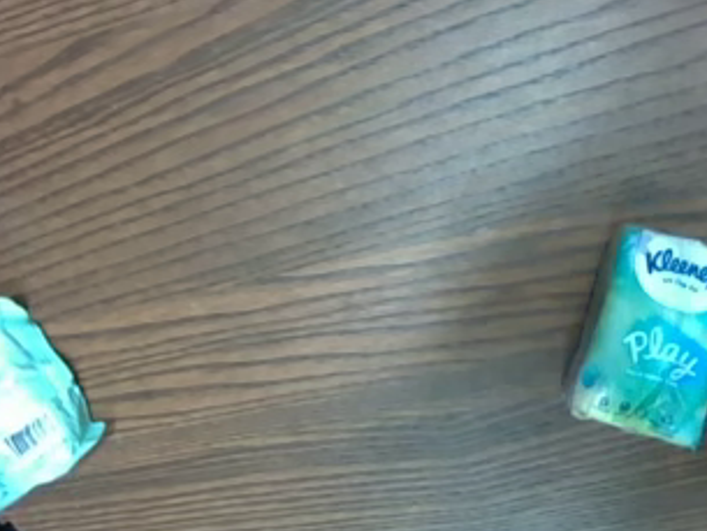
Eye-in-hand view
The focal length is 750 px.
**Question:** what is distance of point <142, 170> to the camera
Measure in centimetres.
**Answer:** 33.6 cm

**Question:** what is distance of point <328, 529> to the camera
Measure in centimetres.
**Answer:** 33.3 cm

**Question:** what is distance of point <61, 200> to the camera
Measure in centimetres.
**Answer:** 34.7 cm

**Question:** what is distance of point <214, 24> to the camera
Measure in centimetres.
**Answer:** 32.1 cm

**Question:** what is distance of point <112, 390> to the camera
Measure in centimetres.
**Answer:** 35.1 cm

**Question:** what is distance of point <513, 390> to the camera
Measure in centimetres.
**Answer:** 30.6 cm

